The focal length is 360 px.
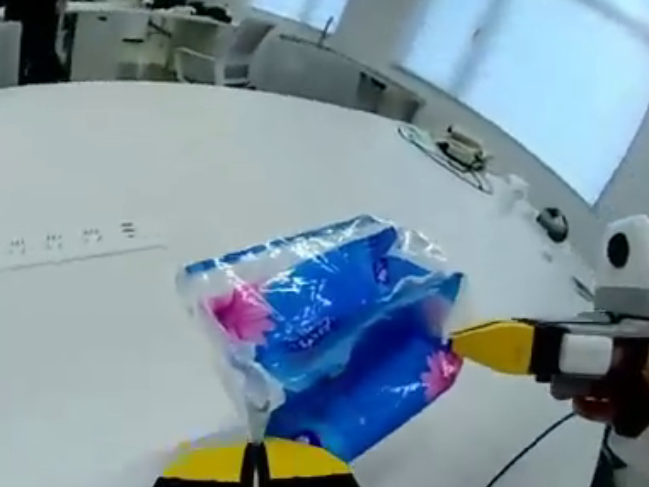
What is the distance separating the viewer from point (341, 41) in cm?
274.6

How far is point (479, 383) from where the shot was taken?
401 millimetres

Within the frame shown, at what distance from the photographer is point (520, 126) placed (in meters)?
1.912

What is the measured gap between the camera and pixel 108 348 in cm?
24.0

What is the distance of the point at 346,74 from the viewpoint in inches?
54.85

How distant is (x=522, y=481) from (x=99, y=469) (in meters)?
0.430

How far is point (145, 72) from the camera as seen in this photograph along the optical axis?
3.232 metres

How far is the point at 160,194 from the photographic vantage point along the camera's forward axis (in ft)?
1.385

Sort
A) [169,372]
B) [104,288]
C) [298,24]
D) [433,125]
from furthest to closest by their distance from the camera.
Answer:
[298,24]
[433,125]
[104,288]
[169,372]

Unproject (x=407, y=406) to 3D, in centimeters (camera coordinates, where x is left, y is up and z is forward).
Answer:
(-4.4, -7.8, 16.2)

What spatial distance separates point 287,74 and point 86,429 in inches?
51.23

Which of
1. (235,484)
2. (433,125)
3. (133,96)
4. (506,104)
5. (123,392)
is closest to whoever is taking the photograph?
(235,484)

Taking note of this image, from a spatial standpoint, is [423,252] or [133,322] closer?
[423,252]

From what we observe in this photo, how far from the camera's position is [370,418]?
152 mm

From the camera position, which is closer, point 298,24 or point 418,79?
point 418,79

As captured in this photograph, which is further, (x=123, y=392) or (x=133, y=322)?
(x=133, y=322)

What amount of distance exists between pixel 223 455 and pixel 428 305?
5.19 inches

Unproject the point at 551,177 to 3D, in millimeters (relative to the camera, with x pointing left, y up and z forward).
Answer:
(-1361, 413, 1808)

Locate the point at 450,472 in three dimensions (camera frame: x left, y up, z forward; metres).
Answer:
(-0.135, -0.214, 0.284)

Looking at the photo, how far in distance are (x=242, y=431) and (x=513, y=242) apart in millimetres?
885

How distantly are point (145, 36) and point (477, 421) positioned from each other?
4.938 metres

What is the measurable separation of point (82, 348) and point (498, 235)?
908mm

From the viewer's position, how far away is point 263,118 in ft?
2.587
